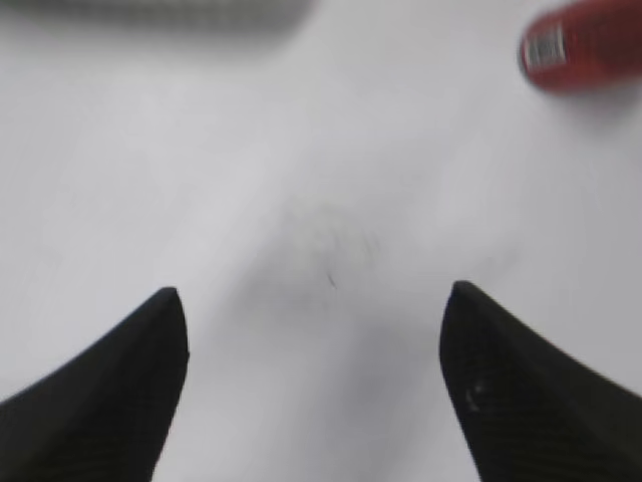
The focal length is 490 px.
What distance is the red can at (585, 45) from the robot's fingertips?
a) 19.1 cm
b) 38.5 cm
c) 9.4 cm
d) 77.9 cm
-> a) 19.1 cm
